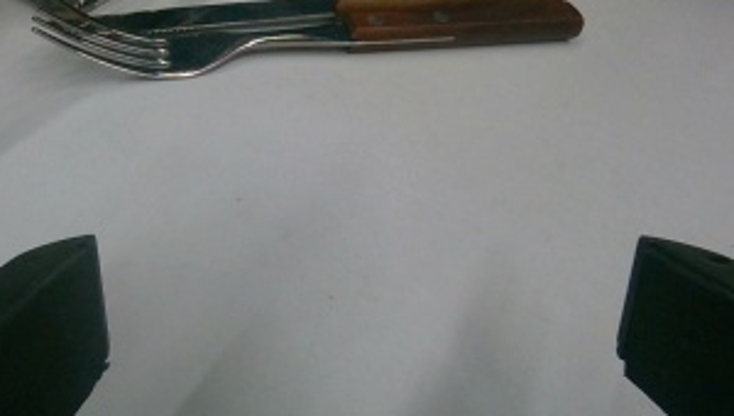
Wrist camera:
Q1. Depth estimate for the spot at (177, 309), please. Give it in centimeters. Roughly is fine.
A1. 13 centimeters.

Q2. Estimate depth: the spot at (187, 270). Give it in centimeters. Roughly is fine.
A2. 14 centimeters.

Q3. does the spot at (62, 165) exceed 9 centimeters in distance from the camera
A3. Yes.

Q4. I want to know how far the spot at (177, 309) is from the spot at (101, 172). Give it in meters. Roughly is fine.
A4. 0.05 meters.

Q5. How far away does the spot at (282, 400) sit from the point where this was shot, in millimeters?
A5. 121 millimeters.

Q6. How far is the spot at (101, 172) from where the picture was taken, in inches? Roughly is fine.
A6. 6 inches.

